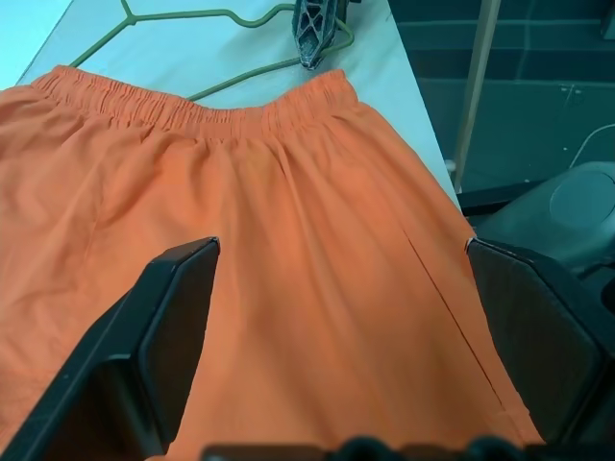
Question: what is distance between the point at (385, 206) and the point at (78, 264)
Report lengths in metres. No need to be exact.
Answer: 0.17 meters.

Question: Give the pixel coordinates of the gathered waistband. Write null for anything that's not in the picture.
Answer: (202, 109)

